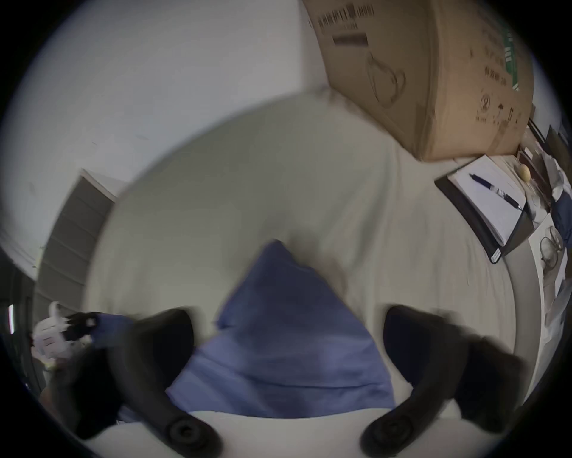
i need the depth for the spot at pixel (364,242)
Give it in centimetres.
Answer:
About 19 centimetres.
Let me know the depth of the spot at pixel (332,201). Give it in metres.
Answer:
Roughly 0.24 metres.
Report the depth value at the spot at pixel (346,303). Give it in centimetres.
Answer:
That's 17 centimetres.
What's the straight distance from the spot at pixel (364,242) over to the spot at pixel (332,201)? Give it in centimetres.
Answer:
It comes to 8 centimetres.
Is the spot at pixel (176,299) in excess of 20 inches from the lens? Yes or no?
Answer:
no
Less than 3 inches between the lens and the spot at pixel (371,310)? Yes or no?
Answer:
no
